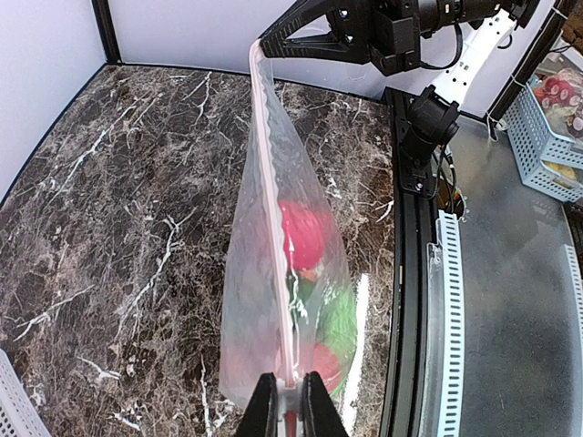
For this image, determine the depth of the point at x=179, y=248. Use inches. approx. 16.9 in
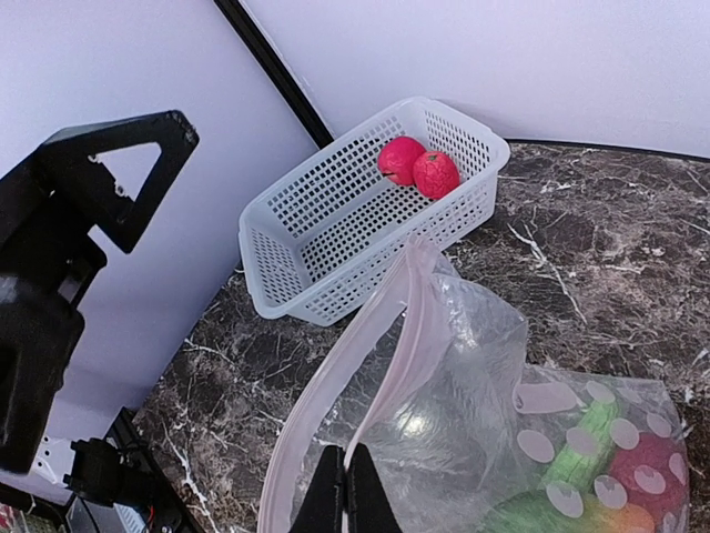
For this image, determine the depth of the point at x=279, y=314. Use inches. approx. 15.9 in
